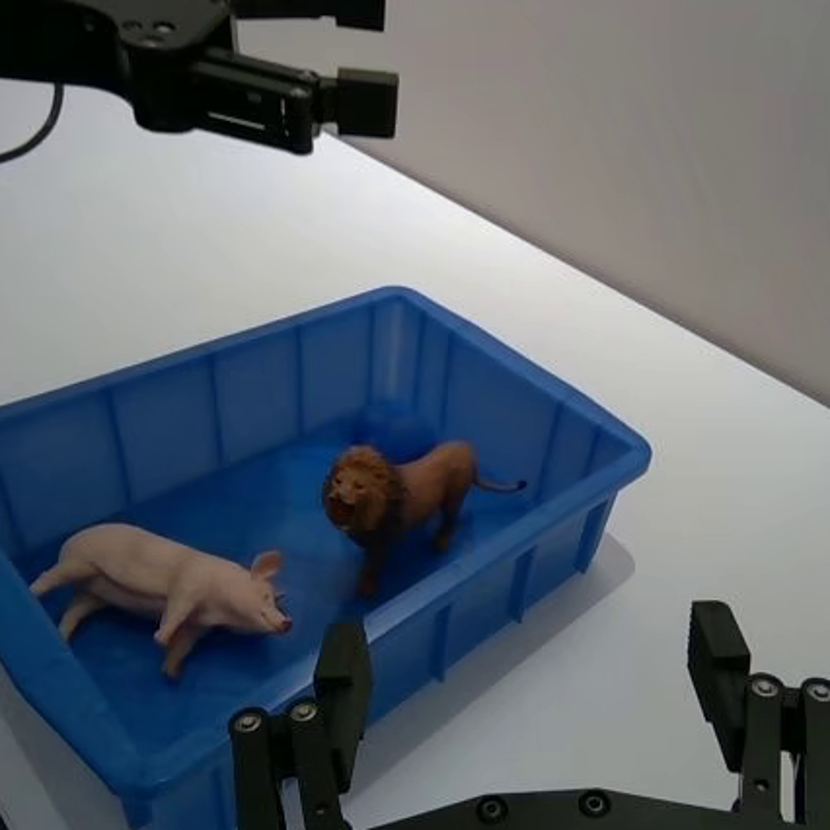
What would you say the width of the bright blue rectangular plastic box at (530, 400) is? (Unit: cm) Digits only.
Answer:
18.0
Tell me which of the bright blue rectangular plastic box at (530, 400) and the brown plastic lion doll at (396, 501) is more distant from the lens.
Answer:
bright blue rectangular plastic box
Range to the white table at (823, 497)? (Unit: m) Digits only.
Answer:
0.452
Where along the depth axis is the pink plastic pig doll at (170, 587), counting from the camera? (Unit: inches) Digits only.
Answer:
11.4
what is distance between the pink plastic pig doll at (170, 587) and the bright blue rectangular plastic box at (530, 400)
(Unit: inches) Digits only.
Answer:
7.1
